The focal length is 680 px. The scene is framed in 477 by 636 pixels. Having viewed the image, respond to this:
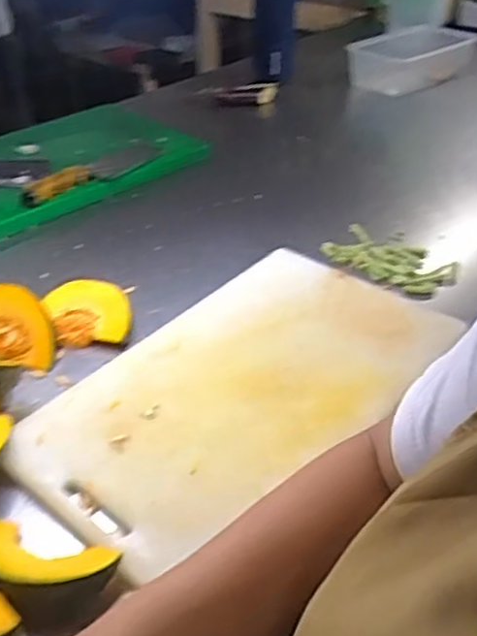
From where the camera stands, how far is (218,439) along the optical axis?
622 millimetres

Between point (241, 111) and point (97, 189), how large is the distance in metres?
0.508

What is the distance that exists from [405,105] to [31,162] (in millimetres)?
835

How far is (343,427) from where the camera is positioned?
24.78 inches

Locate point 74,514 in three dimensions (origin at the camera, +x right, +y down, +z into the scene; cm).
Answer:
(-13.8, 16.5, 57.1)

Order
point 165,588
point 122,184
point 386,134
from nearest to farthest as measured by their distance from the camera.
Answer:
point 165,588, point 122,184, point 386,134

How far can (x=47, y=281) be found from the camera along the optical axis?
86.0 centimetres

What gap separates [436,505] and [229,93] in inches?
52.68

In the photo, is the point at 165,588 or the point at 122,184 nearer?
the point at 165,588

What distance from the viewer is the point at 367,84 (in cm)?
152.8

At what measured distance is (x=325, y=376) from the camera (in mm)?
696

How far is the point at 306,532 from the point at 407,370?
36.6cm

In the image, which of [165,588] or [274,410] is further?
[274,410]

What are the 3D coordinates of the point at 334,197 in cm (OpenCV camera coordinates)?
(15.5, -19.6, 110.5)

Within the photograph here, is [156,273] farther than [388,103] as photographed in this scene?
No

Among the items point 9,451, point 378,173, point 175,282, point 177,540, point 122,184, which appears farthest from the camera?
point 378,173

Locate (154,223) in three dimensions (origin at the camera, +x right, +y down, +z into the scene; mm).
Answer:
(-122, -138, 978)

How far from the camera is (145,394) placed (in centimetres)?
66.1

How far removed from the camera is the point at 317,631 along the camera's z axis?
0.278 meters

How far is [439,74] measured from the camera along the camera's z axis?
1561mm

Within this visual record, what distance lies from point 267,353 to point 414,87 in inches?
41.17

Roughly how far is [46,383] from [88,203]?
0.407 metres

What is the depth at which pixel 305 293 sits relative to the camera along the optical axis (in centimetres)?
81.6
